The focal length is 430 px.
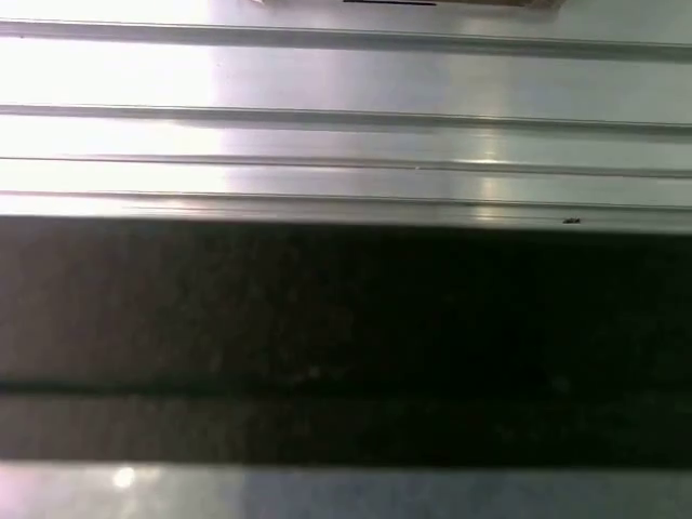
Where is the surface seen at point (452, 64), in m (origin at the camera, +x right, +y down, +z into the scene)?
(0.051, -0.094, 0.201)

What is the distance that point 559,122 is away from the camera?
0.663 ft

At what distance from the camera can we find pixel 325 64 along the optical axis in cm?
19.9

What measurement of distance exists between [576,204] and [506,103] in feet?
0.193

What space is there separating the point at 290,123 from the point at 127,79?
0.077 metres

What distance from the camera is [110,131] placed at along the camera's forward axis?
19.6 centimetres

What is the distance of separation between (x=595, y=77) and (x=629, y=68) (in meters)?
0.017

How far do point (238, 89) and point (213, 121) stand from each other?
0.74 inches

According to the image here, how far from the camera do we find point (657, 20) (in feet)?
0.666

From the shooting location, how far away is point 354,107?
19.9cm

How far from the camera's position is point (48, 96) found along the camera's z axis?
0.637ft

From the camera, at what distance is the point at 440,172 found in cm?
20.2

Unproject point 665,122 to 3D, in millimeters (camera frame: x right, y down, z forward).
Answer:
(154, -68, 203)

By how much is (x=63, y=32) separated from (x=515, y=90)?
0.693 feet

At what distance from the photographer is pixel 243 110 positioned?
197mm

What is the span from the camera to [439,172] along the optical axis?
20.2 centimetres

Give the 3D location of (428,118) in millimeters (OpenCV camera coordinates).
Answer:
(40, -68, 200)

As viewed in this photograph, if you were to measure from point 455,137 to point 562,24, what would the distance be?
7.5 cm
